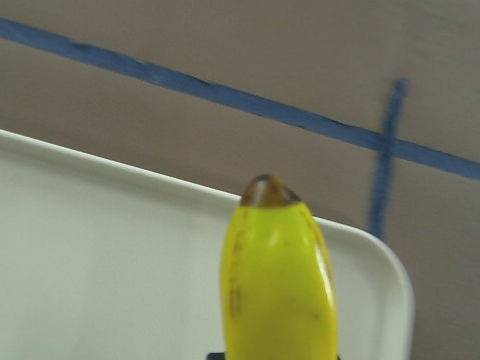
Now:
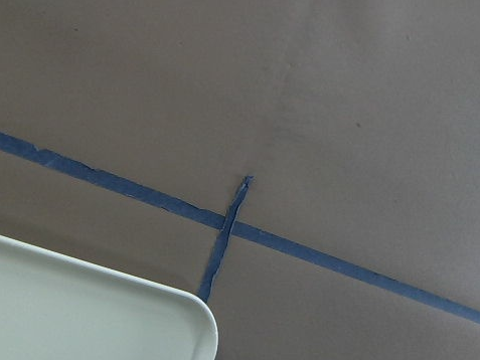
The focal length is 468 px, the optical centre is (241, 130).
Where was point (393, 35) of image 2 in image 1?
out of view
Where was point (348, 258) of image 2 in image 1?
[437, 148]
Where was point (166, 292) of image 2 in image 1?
[182, 189]
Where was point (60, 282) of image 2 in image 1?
[40, 181]
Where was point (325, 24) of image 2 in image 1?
out of view
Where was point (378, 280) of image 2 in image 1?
out of view
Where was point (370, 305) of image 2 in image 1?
[479, 211]
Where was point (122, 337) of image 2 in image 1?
[129, 253]
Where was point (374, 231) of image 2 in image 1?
[470, 111]
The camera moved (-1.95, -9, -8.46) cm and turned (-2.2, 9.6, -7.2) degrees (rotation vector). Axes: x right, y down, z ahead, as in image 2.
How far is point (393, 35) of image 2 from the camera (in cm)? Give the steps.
In image 1: out of view, so can't triangulate
Depth ≈ 39.6 cm
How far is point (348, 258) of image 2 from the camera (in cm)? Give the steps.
In image 1: (437, 148)
Lens distortion: small
With the camera's turn undone = (437, 148) rotated by (2.2, -9.6, 7.2) degrees = (348, 148)
Parallax in y = 148 − 258 = -110 px
Pixels from centre = 148 − 130 = 18 px
Depth = (focal length × move down − pixels from centre × move ahead) ÷ parallax = (468 × (-9) − 18 × (-8.46)) ÷ (-110) = (-4212 − (-152.28)) ÷ (-110) = -4059.72 ÷ (-110) = 36.9 cm
